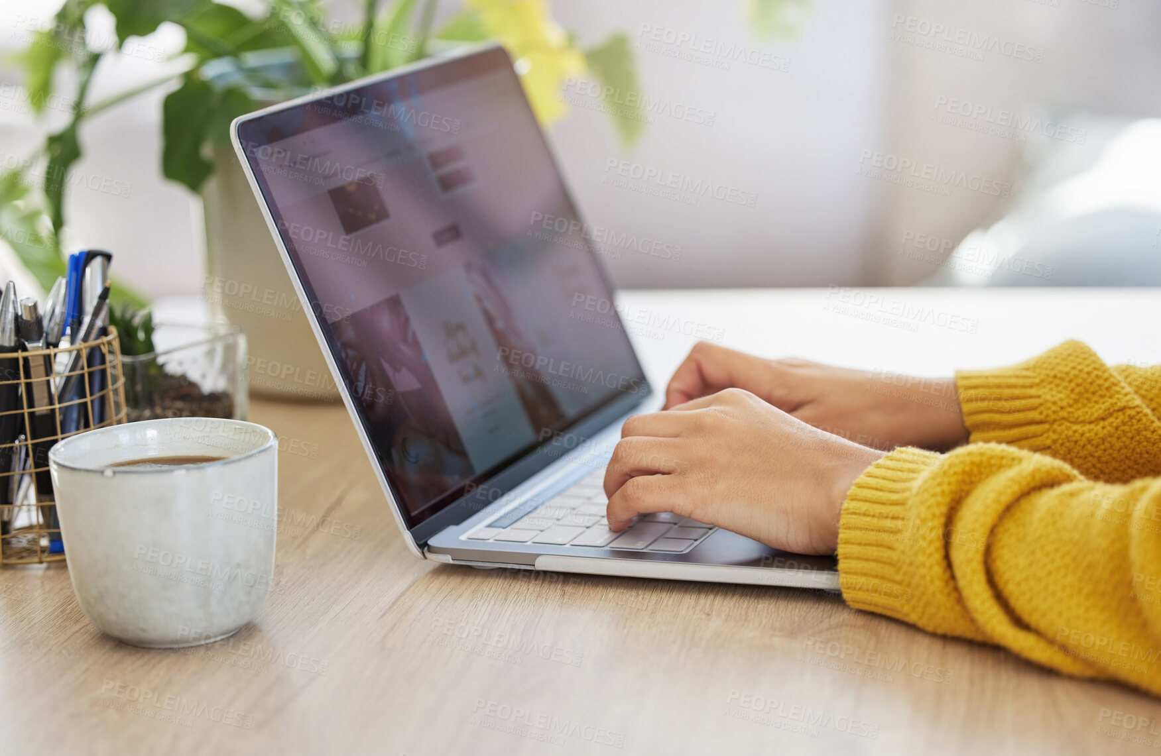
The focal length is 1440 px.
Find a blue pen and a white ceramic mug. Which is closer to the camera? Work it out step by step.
Blue pen: at (73, 335), depth: about 62.8 cm
White ceramic mug: at (170, 527), depth: about 52.7 cm
Comparison: 52.7 < 62.8
Closer: white ceramic mug
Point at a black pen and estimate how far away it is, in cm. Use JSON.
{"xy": [41, 413], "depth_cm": 61.9}
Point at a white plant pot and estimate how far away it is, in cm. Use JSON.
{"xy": [258, 291], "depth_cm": 84.0}
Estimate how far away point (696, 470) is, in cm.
60.6
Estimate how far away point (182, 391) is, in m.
0.747
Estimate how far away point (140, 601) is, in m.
0.536
